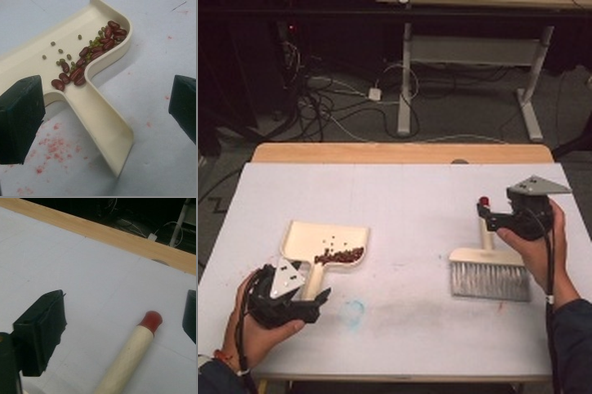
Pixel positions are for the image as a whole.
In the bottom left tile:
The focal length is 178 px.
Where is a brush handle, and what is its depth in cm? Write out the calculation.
Location: (127, 357)
Edge pixels: (121, 350), (140, 362)
Span in pixels = sqrt((140 - 121)^2 + (362 - 350)^2) = 22 px
Real span: about 2.2 cm
Depth = focal length * real span / span in pixels = 178 * 2.2 / 22 = 17.8 cm
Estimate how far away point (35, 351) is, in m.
0.068
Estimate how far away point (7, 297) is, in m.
0.239
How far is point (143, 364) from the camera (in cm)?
18.9
